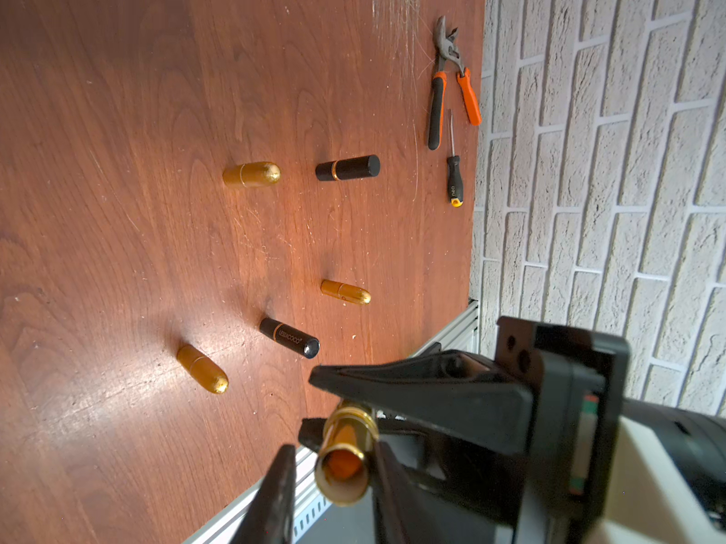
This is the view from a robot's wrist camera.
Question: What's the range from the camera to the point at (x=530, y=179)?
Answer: 68.7 cm

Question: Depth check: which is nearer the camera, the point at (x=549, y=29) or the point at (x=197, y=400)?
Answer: the point at (x=197, y=400)

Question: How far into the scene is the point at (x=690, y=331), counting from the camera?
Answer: 58.9 cm

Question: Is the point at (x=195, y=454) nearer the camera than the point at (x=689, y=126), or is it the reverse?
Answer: the point at (x=195, y=454)

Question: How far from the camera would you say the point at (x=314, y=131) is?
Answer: 34.8 cm

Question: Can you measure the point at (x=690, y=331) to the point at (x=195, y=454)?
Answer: 80.3 cm

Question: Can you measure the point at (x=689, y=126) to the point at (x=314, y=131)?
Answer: 59.4 cm

